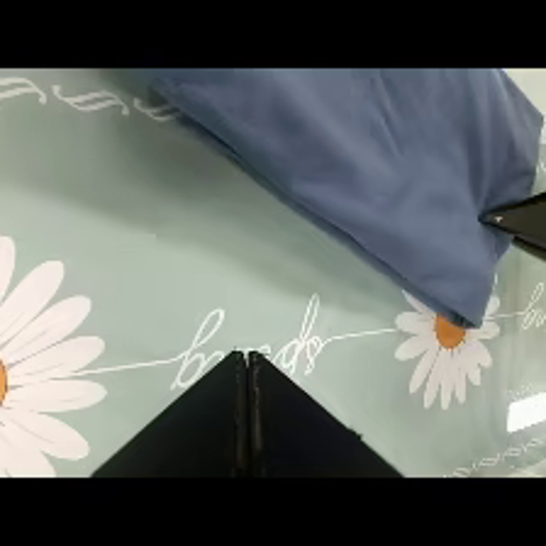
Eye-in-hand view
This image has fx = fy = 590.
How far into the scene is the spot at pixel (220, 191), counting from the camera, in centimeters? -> 28.7 cm
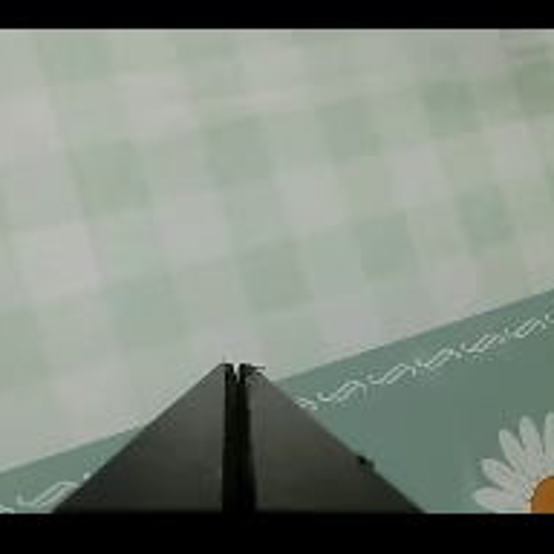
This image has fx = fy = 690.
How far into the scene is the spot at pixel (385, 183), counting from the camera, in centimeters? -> 44.6 cm
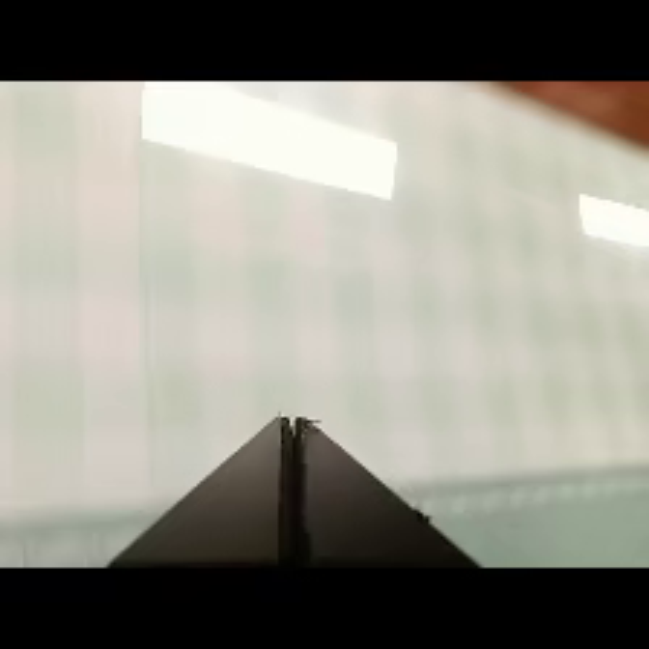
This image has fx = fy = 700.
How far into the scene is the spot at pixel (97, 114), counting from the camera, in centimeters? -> 45.0 cm
